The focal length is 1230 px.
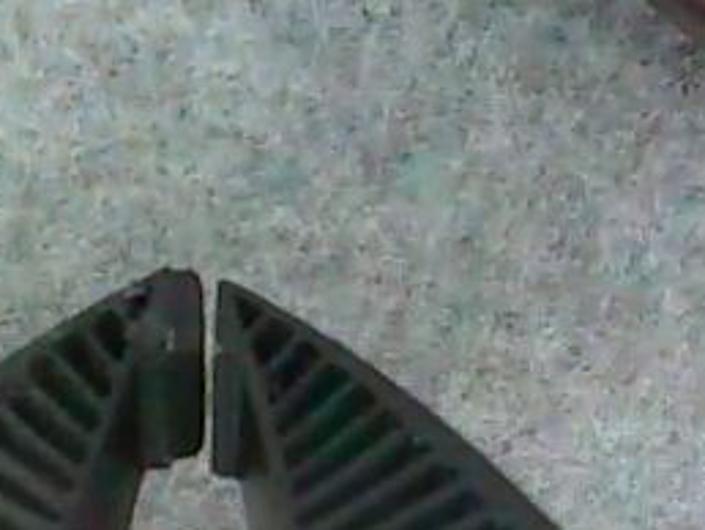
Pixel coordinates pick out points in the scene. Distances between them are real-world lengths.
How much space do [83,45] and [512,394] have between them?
0.350 ft

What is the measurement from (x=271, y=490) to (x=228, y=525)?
14.1 centimetres

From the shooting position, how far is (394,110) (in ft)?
0.727

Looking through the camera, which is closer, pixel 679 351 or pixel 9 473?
pixel 9 473

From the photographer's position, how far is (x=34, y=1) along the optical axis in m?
0.203

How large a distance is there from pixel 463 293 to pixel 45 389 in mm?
132

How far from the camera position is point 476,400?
9.64 inches

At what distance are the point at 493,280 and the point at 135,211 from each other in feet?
0.226

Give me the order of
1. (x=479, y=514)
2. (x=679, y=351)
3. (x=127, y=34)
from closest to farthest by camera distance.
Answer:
(x=479, y=514), (x=127, y=34), (x=679, y=351)

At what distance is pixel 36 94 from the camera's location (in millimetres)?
209

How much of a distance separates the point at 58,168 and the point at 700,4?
4.34 inches

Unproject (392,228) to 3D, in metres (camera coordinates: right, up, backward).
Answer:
(0.007, 0.007, -0.229)

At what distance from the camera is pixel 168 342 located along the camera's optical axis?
123 mm

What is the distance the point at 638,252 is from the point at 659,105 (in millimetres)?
29

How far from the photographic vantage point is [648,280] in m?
0.243

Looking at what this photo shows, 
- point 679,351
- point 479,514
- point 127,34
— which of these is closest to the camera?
point 479,514

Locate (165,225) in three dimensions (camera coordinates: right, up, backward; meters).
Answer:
(-0.034, 0.007, -0.221)

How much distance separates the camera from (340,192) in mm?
225

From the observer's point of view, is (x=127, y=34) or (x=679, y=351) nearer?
(x=127, y=34)

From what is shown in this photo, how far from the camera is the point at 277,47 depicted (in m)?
0.214

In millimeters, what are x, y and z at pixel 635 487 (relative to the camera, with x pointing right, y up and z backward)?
(57, -44, -259)

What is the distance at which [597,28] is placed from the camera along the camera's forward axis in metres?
0.223

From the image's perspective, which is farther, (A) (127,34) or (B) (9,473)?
(A) (127,34)
